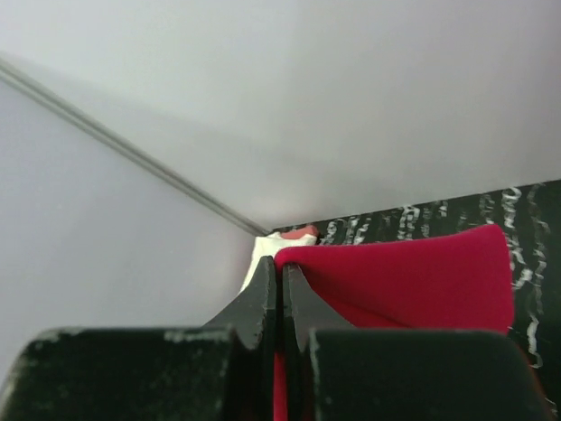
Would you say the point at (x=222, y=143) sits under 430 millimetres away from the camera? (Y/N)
N

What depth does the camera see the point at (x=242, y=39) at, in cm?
55.4 centimetres

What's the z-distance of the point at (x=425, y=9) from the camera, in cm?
43.9 centimetres

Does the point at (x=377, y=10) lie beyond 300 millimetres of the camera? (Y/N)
Y

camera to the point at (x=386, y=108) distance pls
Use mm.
601 millimetres

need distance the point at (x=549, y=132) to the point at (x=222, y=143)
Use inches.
24.7 inches

